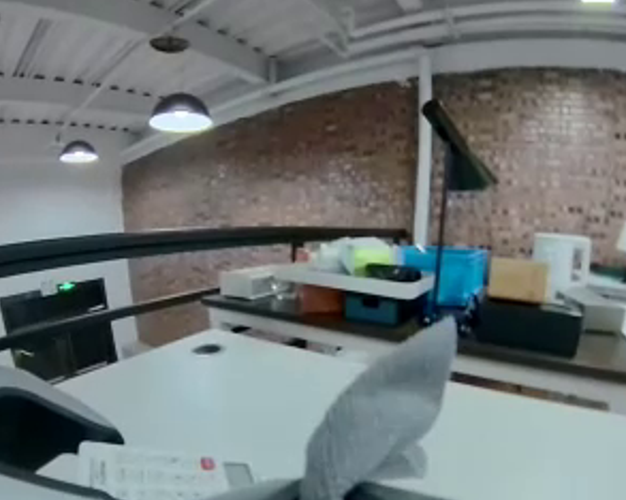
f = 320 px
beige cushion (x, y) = Not in this picture.
pixel of the lamp = 460,165
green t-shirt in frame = No.
